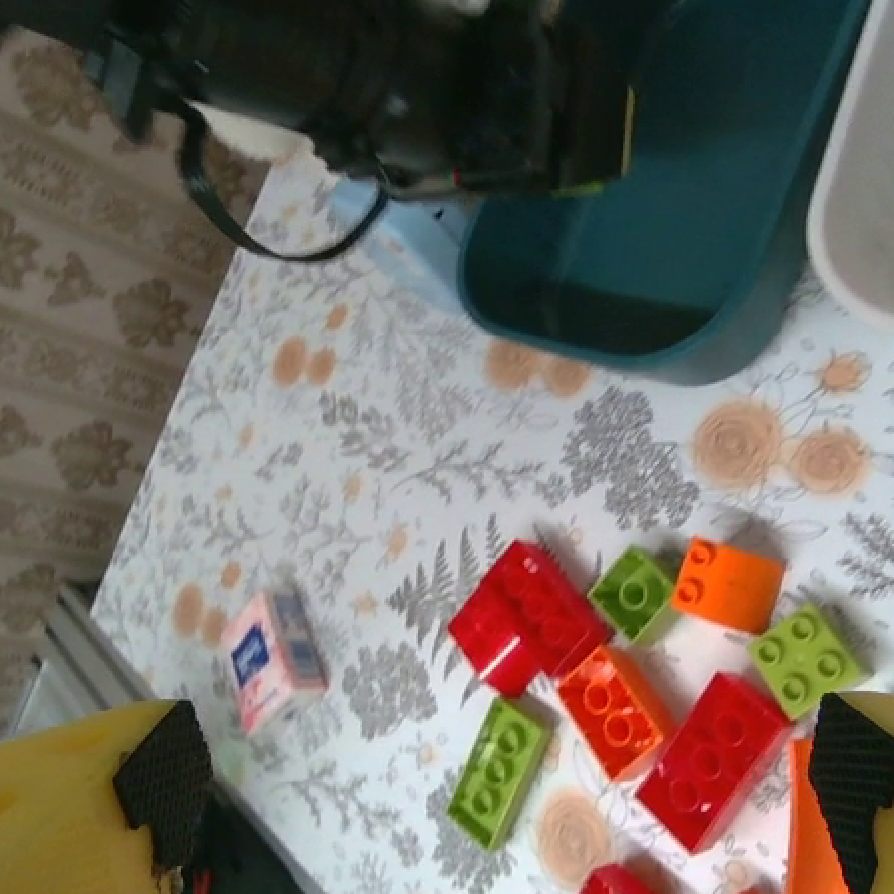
### Suppose the dark teal plastic tub located at (x=658, y=277) gets nudged to the right in the picture; would it end up more centred?
No.

### After exchanging the two side halves of this picture, would the left half contain the glossy red brick located at (x=727, y=741)?
Yes.

